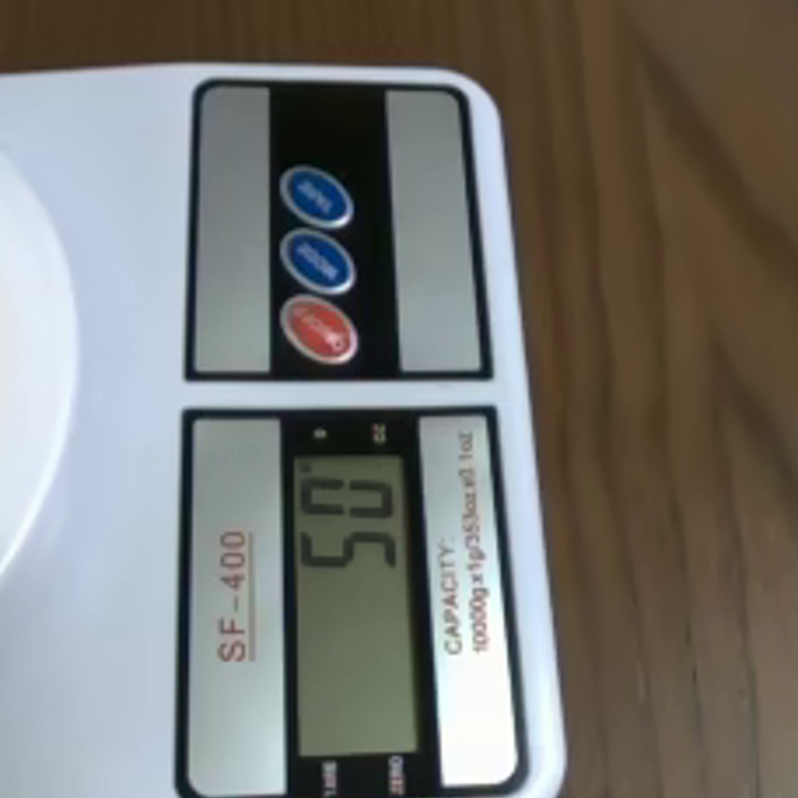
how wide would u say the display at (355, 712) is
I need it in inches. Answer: 0.8 in.
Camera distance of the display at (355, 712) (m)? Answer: 0.184 m.
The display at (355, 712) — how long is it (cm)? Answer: 5.1 cm.
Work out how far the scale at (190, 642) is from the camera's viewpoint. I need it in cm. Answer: 18.6 cm.
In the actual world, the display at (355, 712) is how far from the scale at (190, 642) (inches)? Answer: 1.1 in.
